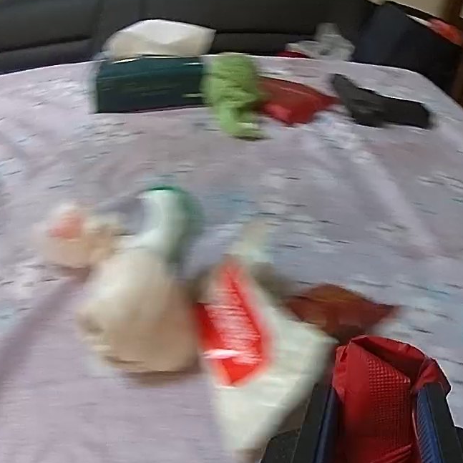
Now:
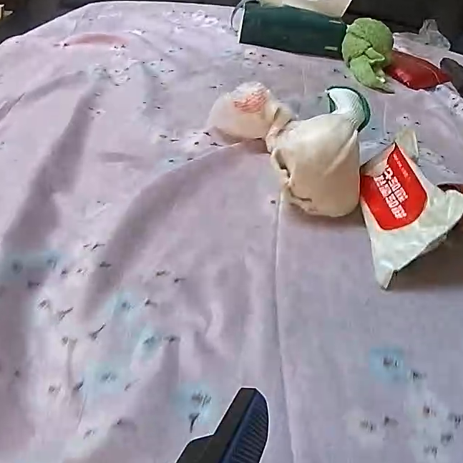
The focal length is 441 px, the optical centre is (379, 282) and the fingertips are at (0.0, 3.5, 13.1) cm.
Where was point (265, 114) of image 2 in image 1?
[85, 238]
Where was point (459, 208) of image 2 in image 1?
[310, 349]
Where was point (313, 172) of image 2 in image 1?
[125, 333]
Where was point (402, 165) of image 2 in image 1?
[238, 287]
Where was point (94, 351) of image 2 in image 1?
out of view
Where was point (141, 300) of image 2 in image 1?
out of view
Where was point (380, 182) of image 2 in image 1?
[217, 312]
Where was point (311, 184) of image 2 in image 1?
[130, 345]
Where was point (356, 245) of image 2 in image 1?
[203, 406]
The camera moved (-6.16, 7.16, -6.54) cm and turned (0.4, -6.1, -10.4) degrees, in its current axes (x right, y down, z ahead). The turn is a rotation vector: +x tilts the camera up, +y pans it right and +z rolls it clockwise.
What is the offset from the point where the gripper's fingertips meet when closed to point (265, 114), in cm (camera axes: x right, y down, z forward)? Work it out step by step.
Same point in image 1: (85, 238)
Lens distortion: too large to triangulate
Depth ≈ 31.3 cm
Right of the camera ≈ -8.7 cm
Down from the camera ≈ -12.9 cm
Offset = (right, down, depth) - fingertips = (-8.7, -12.9, 31.3) - (0.0, 3.5, 13.1) = (-8.7, -16.4, 18.2) cm
Would the fingertips close on that exact spot? no
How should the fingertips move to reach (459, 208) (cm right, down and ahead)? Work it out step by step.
Same point in image 1: (310, 349)
Lens distortion: small
With the camera's turn undone = (310, 349) rotated by (-0.4, 6.1, 10.4) degrees = (346, 342)
Shift in y = 342 - 208 = 134 px
Pixels from centre = 342 - 282 = 60 px
Depth = (focal length * move down - pixels from centre * move ahead) / shift = (441 * 7.16 - 60 * (-6.54)) / 134 = (3157.56 - (-392.4)) / 134 = 3549.96 / 134 = 26.5 cm
Right of the camera ≈ 5.0 cm
Down from the camera ≈ -4.6 cm
Offset = (right, down, depth) - fingertips = (5.0, -4.6, 26.5) - (0.0, 3.5, 13.1) = (5.0, -8.1, 13.4) cm
Would the fingertips close on that exact spot? no
